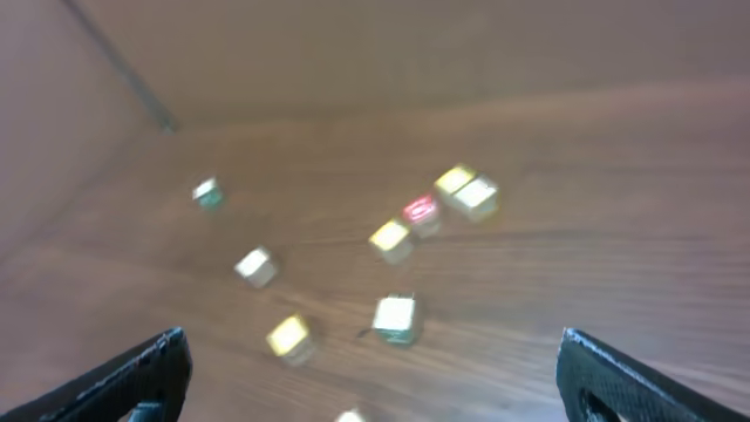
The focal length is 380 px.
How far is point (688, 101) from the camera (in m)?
0.44
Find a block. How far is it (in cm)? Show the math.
Location: (256, 270)
Endpoints: (246, 255), (270, 279)
Apparent span = sqrt((270 - 246)^2 + (279 - 255)^2) = 34 px
True span: about 4.2 cm
Depth = focal length * true span / apparent span = 380 * 4.2 / 34 = 46.9 cm
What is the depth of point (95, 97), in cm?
88.3
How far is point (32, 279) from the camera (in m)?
0.68
